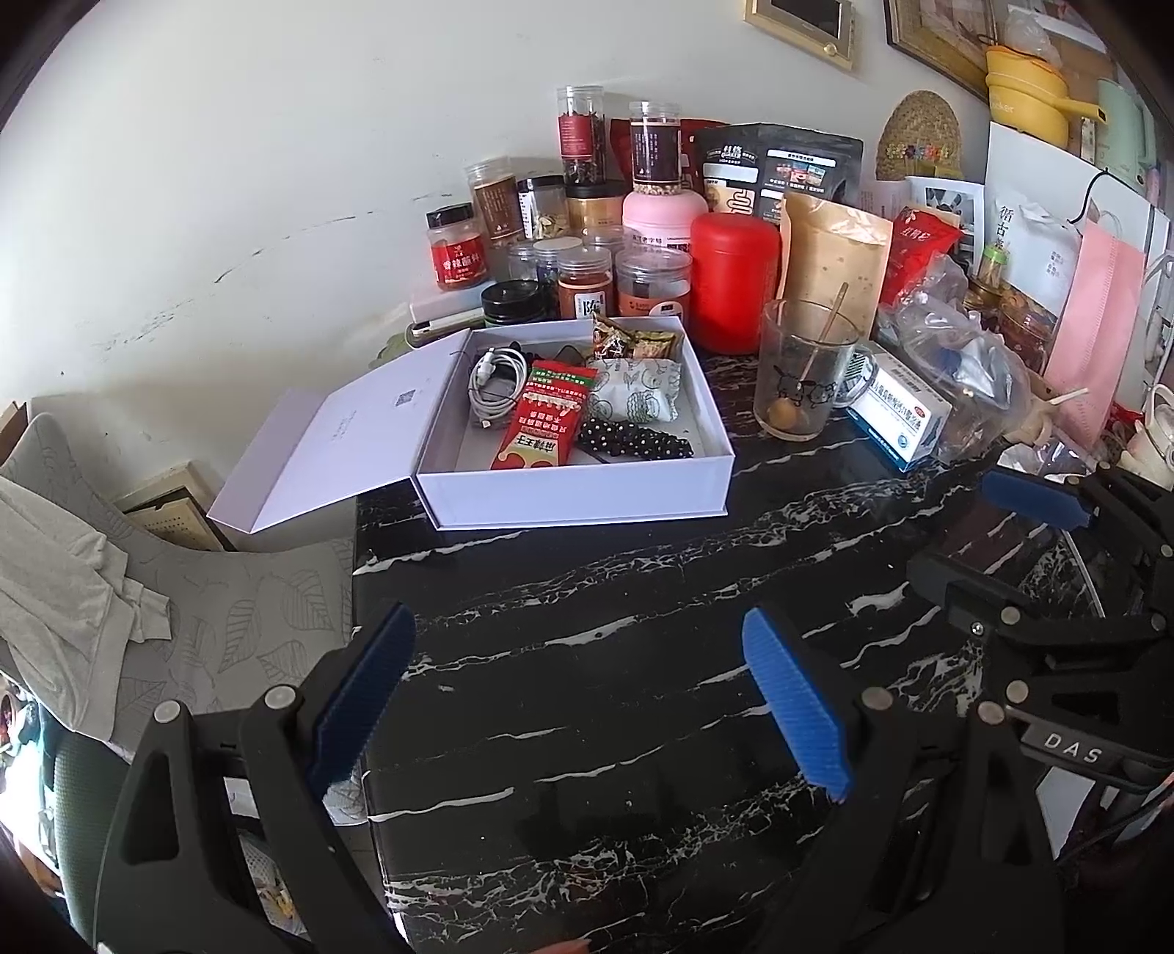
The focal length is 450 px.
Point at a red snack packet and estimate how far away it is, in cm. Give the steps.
Pixel: (544, 422)
Edge pixels: (513, 408), (578, 432)
Apparent size = sqrt((578 - 513)**2 + (432 - 408)**2) = 69 px
True size ~ 6.0 cm
Depth = focal length * true size / apparent size = 450 * 6.0 / 69 = 39.1 cm
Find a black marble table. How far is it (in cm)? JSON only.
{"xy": [624, 587], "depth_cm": 29.8}
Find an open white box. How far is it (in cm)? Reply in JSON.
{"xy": [573, 488], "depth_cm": 31.2}
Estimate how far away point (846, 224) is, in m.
0.368
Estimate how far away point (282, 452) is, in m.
0.432
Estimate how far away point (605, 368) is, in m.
0.414
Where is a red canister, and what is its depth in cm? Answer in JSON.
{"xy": [734, 282], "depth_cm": 43.4}
